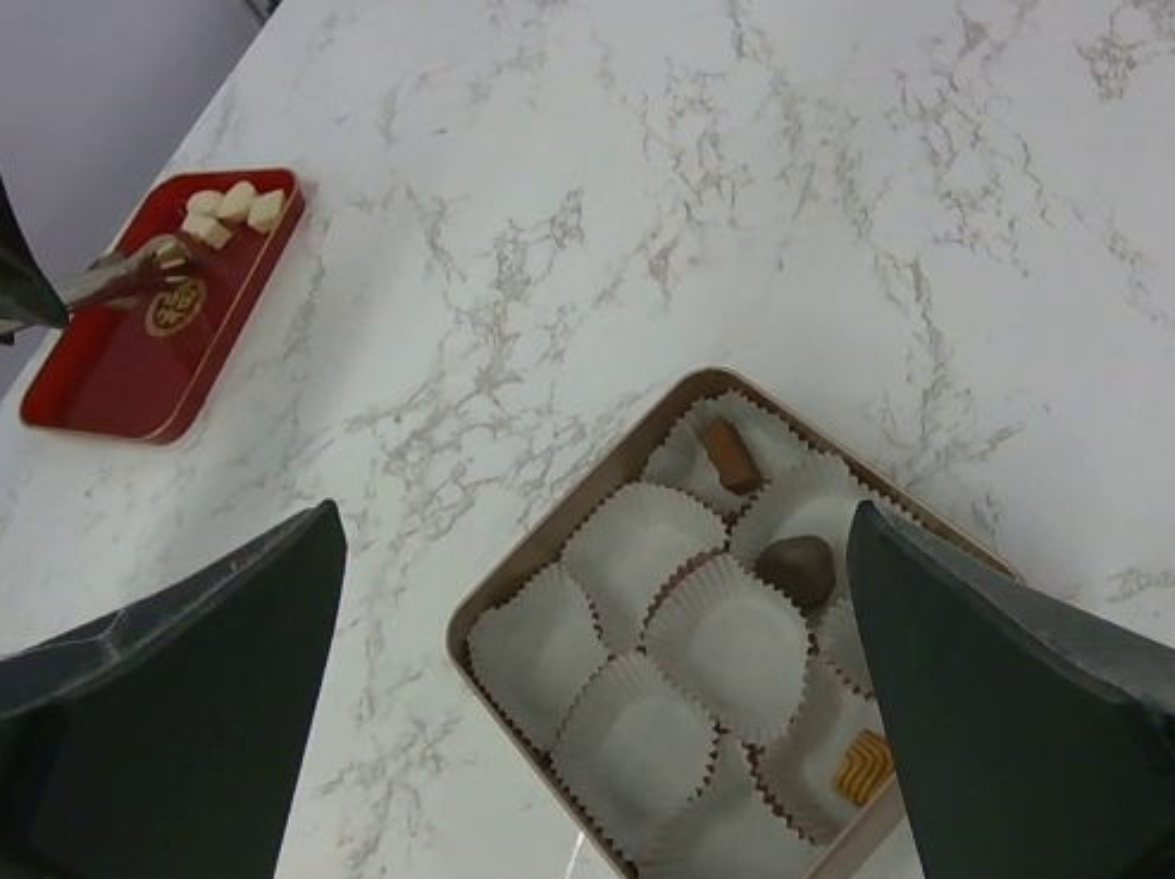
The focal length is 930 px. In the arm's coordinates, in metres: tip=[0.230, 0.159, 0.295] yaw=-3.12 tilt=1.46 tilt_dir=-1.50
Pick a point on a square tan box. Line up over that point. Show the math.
Square tan box: at (625, 458)
Where the gripper would land: (846, 811)
Offset right in the picture ≈ -0.077 m
Offset up in the picture ≈ 0.158 m
Picture right, in the arm's axes = (cos(yaw), sin(yaw)) = (cos(-3.12), sin(-3.12)) = (-1.000, -0.022)
Picture up, in the arm's axes = (-sin(yaw), cos(yaw)) = (0.022, -1.000)
Move = offset right × picture right + offset up × picture up = -0.077 × (-1.000, -0.022) + 0.158 × (0.022, -1.000) = (0.080, -0.156) m
New position = tip + move = (0.230, 0.159) + (0.080, -0.156) = (0.310, 0.003) m
Length of the move = √(0.080² + (-0.156)²) = 0.175 m
Lined up to begin with (within 0.02 m)? 0.175 ≥ 0.02, so no
